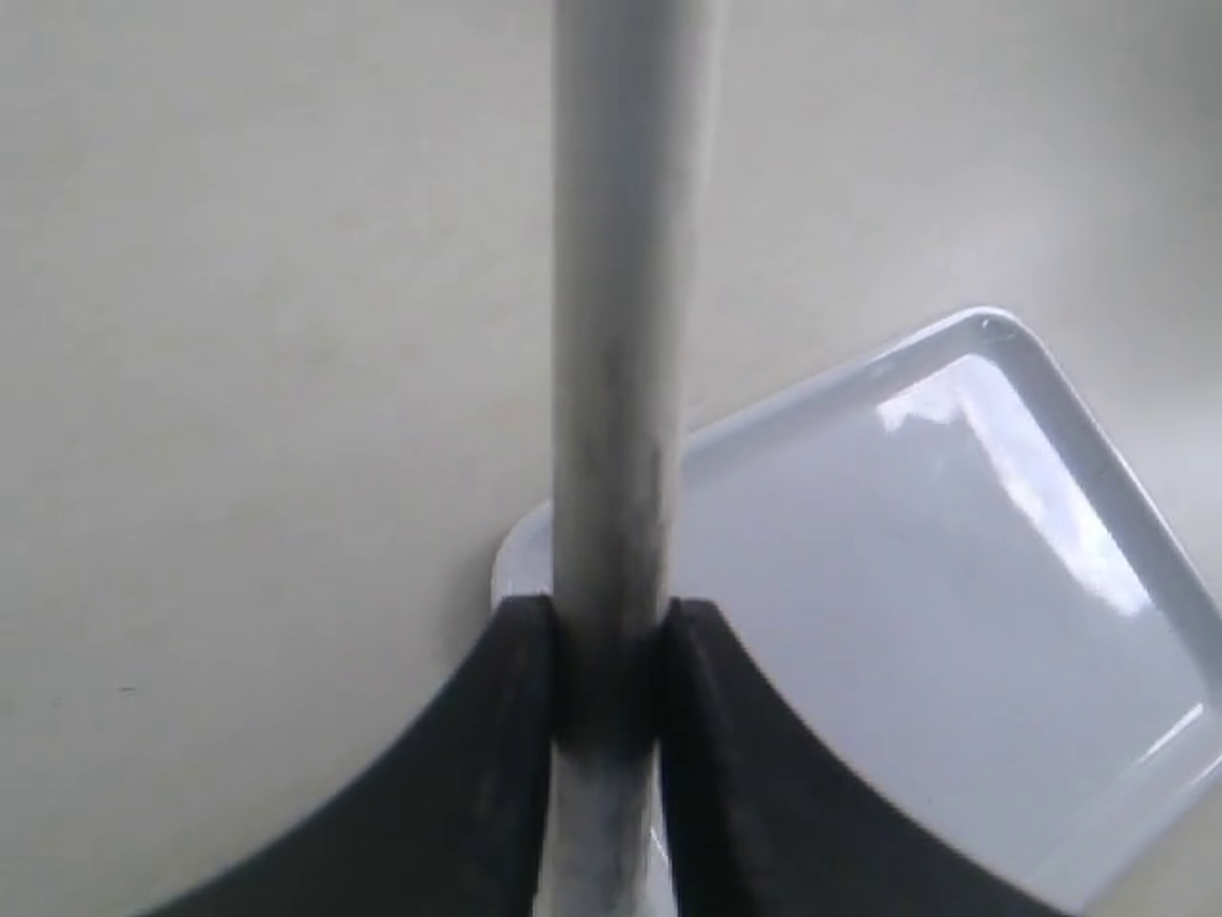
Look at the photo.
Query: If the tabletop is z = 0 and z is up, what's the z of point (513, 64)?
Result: 0.0 centimeters.
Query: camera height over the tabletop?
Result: 30.1 centimeters.
